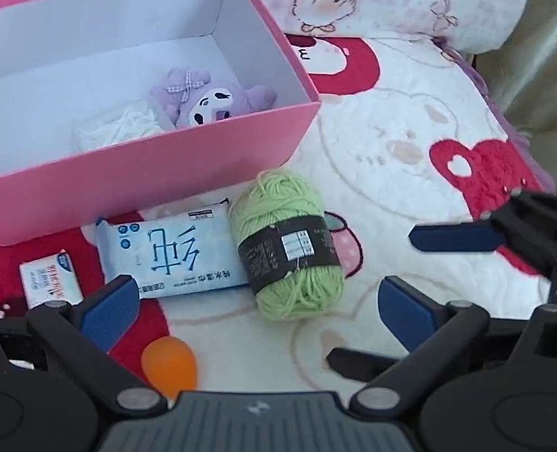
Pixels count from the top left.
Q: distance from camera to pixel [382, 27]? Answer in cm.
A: Around 53.9 cm.
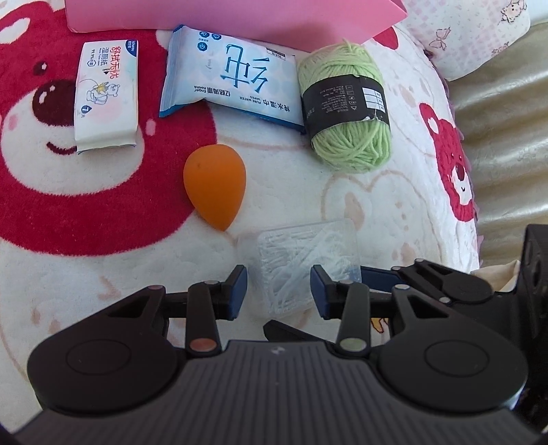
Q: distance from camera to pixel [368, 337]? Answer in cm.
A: Around 6.3 cm.
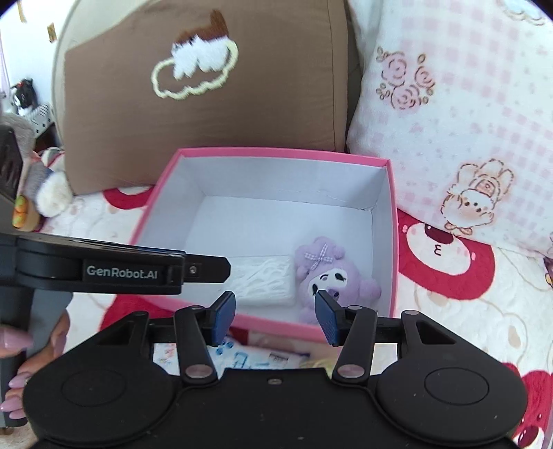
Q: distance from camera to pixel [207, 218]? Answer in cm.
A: Around 40.6 cm.
